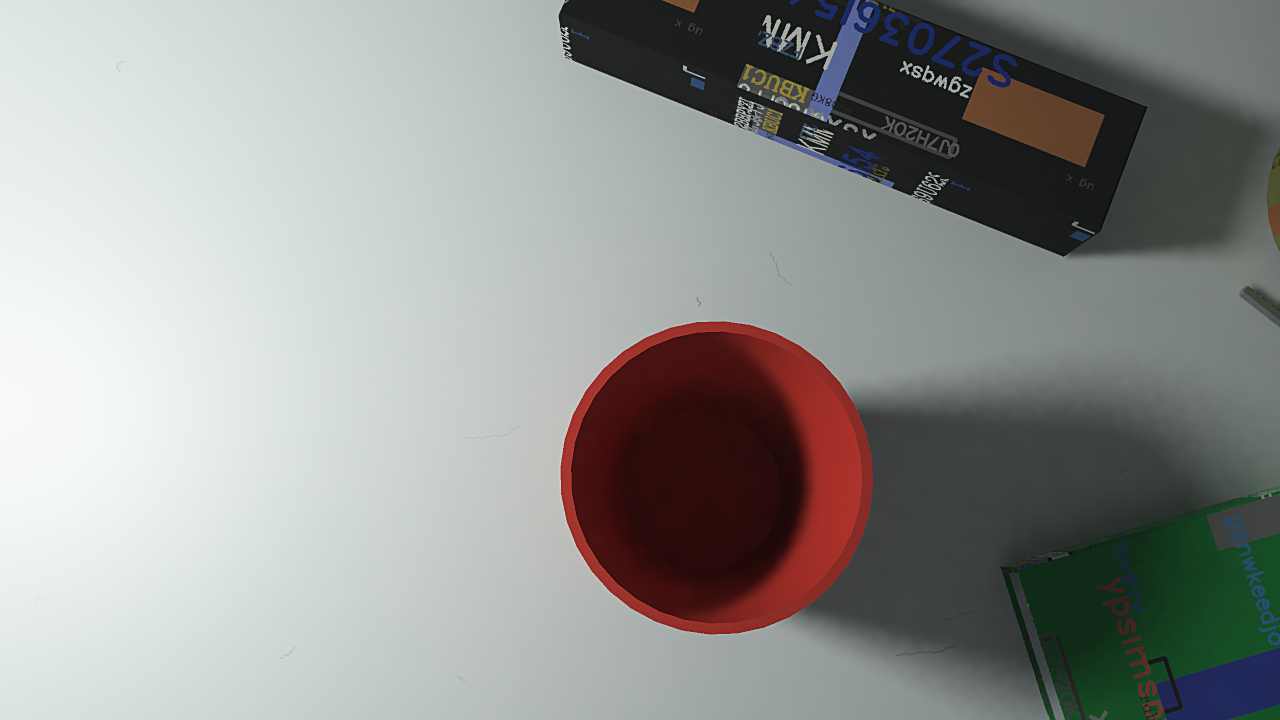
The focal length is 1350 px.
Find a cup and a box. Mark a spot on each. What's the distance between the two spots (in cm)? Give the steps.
Cup: at (716, 477), depth ≈ 47.1 cm
Box: at (880, 102), depth ≈ 45.1 cm
Offset across the image ≈ 13.8 cm
Depth offset = 47.1 - 45.1 = 2.0 cm
Total distance = √(offset across the image² + depth offset²) = √(13.8² + 2.0²) = 13.9 cm
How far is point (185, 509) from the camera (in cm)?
47.3
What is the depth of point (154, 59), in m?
0.50
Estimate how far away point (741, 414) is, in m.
0.46
